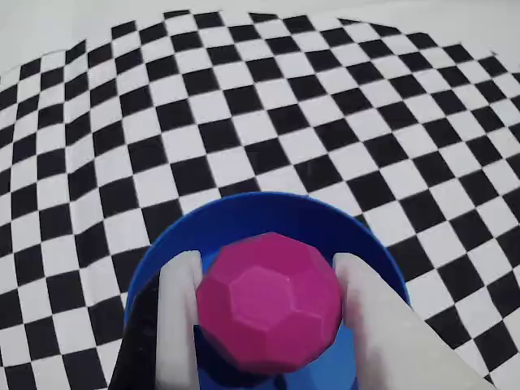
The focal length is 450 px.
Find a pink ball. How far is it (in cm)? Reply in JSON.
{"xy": [270, 292], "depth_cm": 9.8}
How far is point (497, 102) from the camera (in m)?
0.26
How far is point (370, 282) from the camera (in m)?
0.10
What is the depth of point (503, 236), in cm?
20.5
